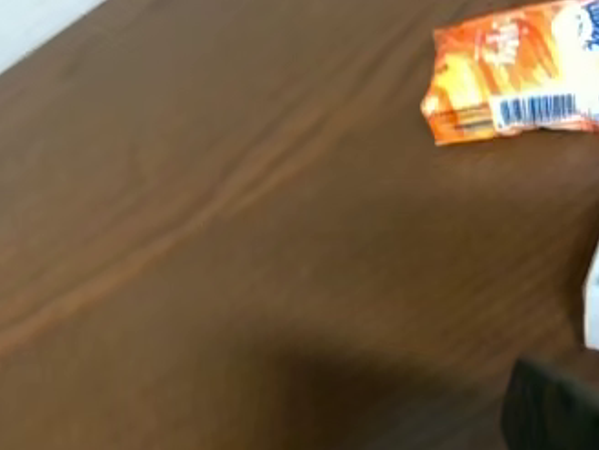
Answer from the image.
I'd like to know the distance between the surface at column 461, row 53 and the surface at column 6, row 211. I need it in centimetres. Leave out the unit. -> 29.1
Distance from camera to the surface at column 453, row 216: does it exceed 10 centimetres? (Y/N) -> Y
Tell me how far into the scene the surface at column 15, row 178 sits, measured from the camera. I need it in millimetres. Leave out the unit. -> 391
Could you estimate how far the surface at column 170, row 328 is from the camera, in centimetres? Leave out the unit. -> 26.1
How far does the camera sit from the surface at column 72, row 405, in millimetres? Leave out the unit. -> 254
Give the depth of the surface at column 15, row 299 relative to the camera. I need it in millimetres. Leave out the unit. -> 312
